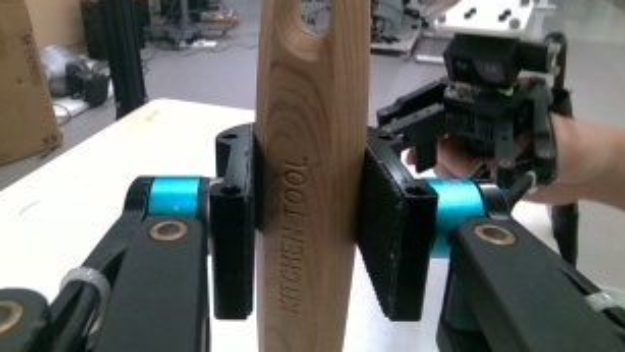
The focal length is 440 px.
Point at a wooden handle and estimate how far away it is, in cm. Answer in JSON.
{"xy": [312, 70], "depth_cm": 8.4}
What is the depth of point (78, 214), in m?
0.46
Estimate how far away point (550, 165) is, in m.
0.25
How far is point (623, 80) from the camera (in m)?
2.65
